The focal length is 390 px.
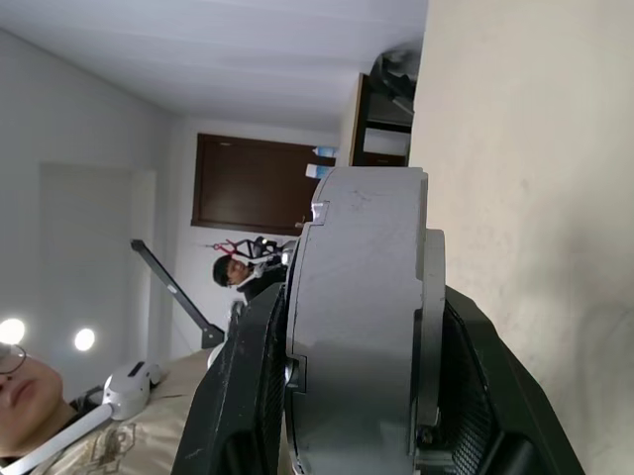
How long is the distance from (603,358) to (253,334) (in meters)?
0.195

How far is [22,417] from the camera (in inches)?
22.68

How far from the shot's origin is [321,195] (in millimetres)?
92

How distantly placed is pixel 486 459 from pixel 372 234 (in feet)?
0.145

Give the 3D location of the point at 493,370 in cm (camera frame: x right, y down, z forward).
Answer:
(3.0, 2.3, 6.4)

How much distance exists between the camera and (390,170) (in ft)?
0.320

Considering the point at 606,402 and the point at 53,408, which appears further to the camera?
the point at 53,408

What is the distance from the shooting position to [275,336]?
7.4cm

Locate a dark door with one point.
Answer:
[249, 189]

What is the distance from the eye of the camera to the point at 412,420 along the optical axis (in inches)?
2.79

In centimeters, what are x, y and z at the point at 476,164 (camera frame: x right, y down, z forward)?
(14.7, -6.3, 34.4)

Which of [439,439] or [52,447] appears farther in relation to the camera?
[52,447]

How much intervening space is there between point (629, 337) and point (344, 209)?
16.9 cm

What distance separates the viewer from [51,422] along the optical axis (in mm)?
609

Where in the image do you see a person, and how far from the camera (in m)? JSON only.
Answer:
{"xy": [20, 376], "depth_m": 0.589}

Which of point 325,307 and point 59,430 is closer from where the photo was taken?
point 325,307

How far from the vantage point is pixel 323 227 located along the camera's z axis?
85mm

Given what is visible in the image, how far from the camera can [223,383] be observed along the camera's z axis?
0.063 meters
